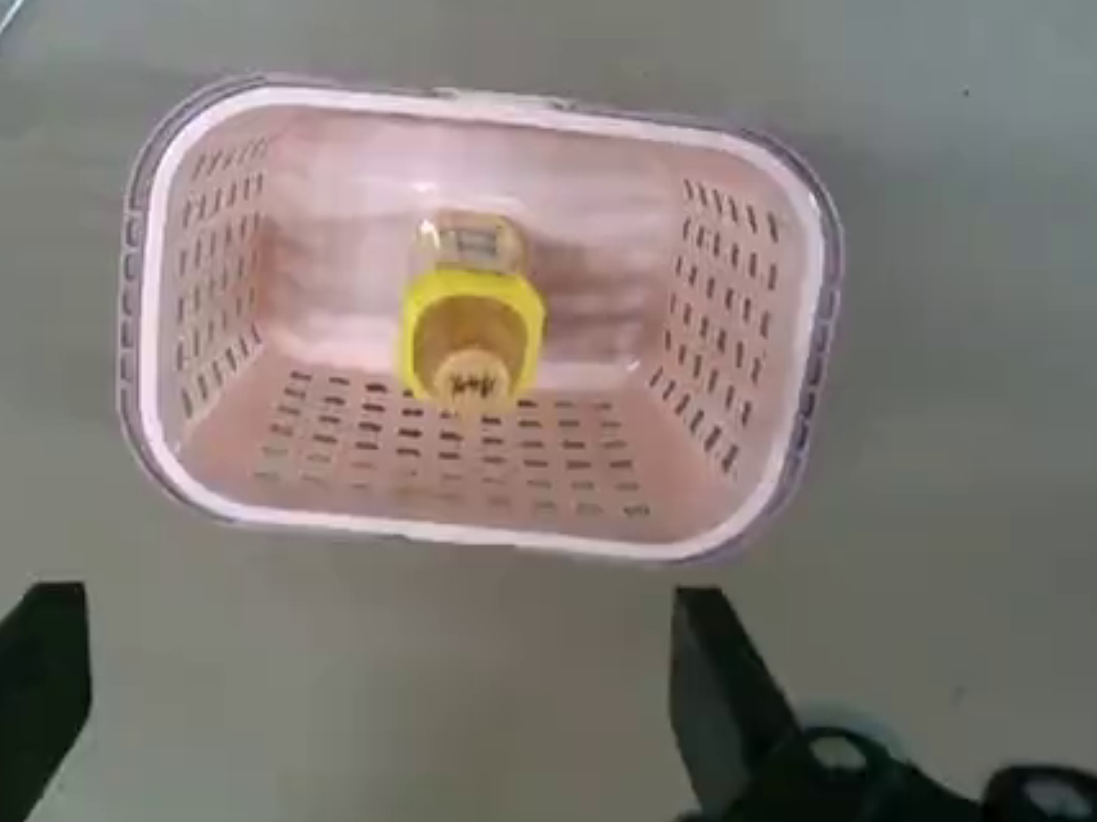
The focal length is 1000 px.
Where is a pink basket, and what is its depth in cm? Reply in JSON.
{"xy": [682, 240], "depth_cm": 56.2}
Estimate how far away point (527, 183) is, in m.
0.57
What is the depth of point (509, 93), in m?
0.57
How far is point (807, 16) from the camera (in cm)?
56.2
